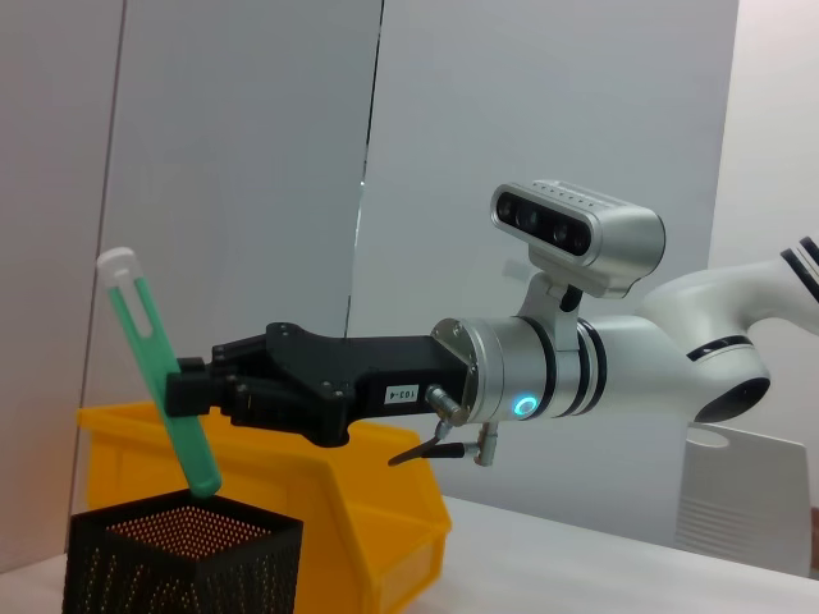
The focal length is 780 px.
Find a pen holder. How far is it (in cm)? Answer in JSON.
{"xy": [211, 557], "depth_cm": 30.6}
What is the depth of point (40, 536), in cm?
56.1
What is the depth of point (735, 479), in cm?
165.6
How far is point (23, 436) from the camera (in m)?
0.54
